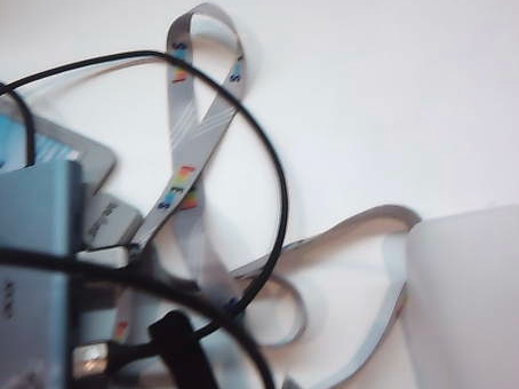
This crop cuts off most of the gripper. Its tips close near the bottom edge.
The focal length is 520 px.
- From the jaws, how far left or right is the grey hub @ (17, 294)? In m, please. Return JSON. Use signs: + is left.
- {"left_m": 0.075}
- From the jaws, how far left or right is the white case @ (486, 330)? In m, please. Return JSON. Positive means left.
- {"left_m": -0.101}
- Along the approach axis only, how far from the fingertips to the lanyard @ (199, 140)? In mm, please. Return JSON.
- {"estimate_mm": 172}
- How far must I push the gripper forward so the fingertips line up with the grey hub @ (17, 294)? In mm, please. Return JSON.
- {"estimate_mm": 101}
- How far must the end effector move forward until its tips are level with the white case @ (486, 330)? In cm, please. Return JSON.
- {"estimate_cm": 6.2}
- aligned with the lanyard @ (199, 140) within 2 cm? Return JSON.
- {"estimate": false}
